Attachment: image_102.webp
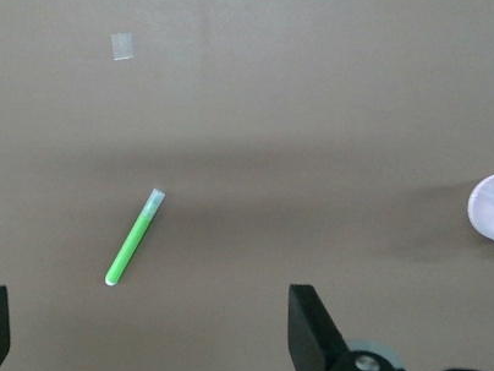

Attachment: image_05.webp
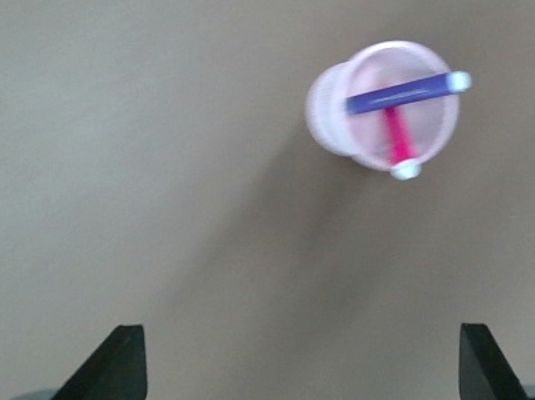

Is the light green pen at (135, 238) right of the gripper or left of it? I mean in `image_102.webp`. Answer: Left
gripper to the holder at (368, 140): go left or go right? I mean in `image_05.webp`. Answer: Right
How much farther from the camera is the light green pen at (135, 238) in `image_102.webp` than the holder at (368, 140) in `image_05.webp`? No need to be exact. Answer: 7 inches
